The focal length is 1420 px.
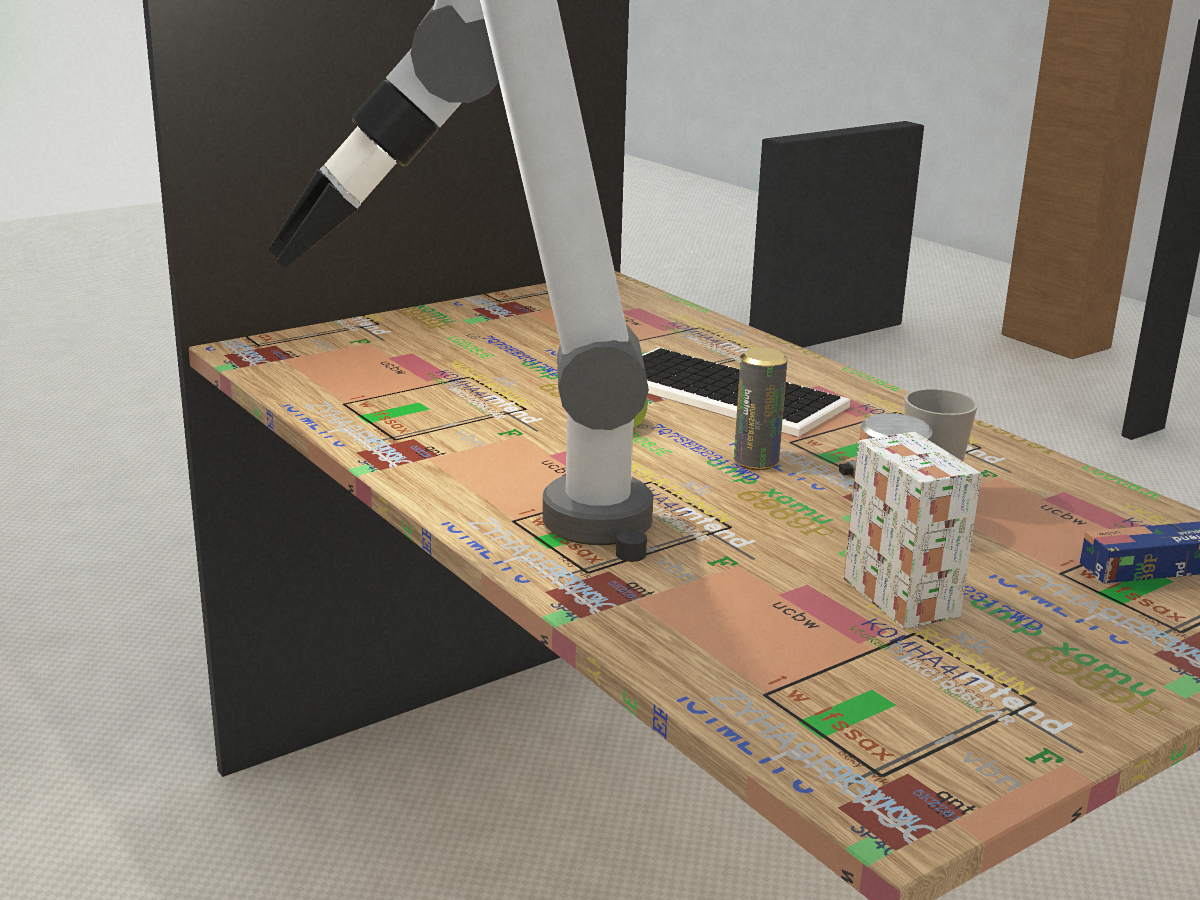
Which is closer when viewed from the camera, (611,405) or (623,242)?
(611,405)

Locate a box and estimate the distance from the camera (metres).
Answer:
(911, 528), 1.285 metres

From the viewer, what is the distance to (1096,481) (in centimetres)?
164.0

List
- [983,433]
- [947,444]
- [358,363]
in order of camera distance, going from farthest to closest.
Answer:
1. [358,363]
2. [983,433]
3. [947,444]

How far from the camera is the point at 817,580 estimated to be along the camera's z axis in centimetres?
140.3

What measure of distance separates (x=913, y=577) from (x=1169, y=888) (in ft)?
3.560

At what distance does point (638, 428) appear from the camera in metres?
1.751

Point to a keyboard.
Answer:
[722, 386]

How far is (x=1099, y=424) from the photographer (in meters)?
3.745

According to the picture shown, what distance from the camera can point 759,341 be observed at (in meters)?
2.066

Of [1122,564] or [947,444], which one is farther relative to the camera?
[947,444]

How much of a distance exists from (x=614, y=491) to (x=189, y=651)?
1.410 meters

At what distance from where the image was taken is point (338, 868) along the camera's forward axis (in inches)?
81.51

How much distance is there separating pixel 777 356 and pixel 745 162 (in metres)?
4.691

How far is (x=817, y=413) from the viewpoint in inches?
69.86

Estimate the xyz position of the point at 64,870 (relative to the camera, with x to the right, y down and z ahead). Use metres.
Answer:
(-0.772, 0.606, 2.051)

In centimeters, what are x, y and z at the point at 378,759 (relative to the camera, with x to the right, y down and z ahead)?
(-36.1, 50.4, 231.5)

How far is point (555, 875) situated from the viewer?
2.068 meters

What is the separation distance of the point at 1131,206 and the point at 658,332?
2556mm
